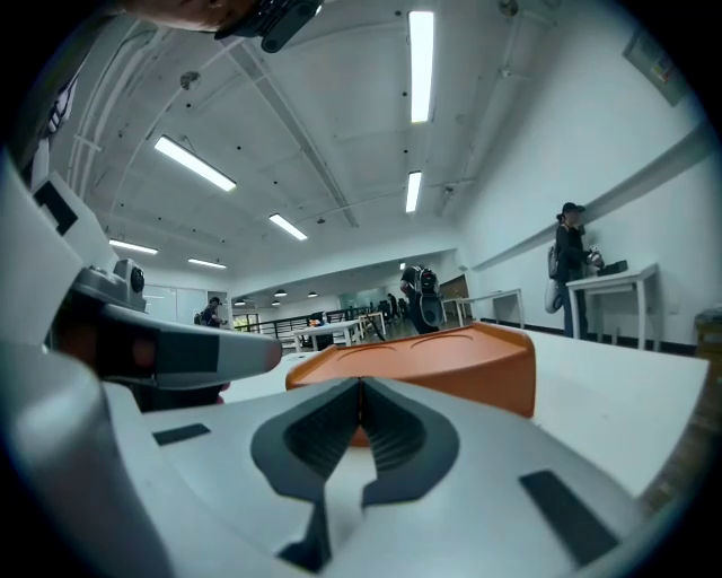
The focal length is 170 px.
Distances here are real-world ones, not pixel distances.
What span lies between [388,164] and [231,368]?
3467 mm

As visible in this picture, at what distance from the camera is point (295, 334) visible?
2123mm

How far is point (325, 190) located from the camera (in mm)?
3150

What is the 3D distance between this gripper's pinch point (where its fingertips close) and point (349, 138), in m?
3.020

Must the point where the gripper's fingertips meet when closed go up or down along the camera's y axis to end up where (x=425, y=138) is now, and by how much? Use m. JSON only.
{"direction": "up", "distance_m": 2.442}

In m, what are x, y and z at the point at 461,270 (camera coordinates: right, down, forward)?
(2.619, -0.583, 4.127)

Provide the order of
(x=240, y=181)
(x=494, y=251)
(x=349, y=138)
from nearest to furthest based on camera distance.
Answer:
(x=349, y=138) → (x=240, y=181) → (x=494, y=251)

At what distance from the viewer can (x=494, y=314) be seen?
3210mm

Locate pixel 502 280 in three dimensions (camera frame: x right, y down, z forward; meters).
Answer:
(2.721, -0.232, 2.779)

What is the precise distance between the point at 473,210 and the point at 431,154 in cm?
152.8

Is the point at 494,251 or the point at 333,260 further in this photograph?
the point at 333,260

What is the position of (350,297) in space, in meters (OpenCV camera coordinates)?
(-0.405, 0.163, 5.405)

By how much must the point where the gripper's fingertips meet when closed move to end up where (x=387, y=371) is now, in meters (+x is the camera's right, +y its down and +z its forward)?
(0.032, 0.028, 0.058)

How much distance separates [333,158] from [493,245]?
328.7 cm

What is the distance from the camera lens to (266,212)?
3.408 m

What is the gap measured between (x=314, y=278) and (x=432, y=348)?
496.4 cm

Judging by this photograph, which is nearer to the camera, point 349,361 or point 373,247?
point 349,361

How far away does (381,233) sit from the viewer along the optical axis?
14.480ft

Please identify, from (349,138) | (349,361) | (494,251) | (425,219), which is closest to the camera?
(349,361)

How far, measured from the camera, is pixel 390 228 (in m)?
4.366

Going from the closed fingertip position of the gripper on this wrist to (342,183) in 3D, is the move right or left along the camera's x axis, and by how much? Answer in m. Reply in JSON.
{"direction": "left", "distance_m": 0.393}

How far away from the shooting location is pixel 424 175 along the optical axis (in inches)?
112.07

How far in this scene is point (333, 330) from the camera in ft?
6.689

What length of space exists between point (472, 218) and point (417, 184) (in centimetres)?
171.5

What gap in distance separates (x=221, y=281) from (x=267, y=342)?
6.552 m

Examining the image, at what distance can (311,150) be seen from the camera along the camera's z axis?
2.063m
